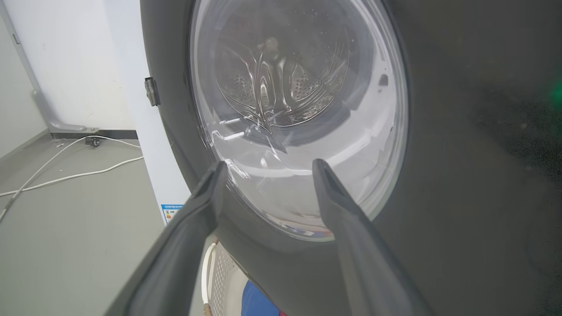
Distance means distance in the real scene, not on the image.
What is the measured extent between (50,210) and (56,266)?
0.25 meters

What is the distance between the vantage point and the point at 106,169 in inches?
34.31

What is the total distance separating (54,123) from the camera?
0.97 metres

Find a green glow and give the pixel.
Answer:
(555, 94)

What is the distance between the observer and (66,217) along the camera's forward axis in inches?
26.12

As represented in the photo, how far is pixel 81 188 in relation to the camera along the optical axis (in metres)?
0.77

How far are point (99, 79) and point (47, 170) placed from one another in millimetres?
431

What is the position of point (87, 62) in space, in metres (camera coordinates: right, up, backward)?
(-0.795, 0.369, -0.859)

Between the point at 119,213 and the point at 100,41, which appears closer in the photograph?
the point at 119,213

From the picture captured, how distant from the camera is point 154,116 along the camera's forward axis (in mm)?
413

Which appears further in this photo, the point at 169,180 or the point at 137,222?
the point at 137,222

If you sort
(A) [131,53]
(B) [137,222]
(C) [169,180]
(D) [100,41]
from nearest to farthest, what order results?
(A) [131,53] < (C) [169,180] < (B) [137,222] < (D) [100,41]

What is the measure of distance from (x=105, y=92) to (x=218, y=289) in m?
0.98

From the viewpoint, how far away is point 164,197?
1.748 ft

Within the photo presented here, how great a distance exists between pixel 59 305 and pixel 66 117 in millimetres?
876

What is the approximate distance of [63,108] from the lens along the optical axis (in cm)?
94.3

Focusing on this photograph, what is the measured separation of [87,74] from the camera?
88.3 cm

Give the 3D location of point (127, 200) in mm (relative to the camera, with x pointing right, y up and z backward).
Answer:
(-533, -172, -744)
